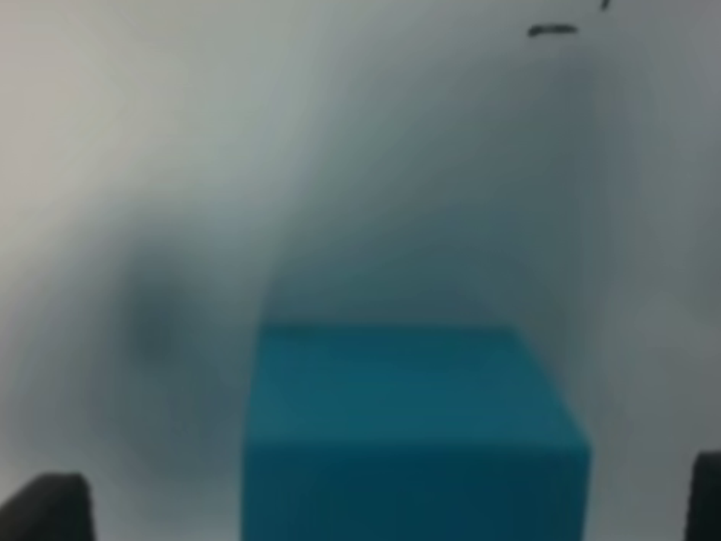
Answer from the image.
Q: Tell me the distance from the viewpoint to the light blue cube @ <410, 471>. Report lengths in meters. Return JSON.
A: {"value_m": 0.106}
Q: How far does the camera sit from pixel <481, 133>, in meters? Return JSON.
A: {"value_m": 0.135}
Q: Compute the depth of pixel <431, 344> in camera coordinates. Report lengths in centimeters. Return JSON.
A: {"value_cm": 13.7}
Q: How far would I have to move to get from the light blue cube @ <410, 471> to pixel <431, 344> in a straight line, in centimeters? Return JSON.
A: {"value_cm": 3.4}
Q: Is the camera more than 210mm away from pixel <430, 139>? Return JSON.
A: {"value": false}
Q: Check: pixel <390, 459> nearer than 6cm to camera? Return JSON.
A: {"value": false}
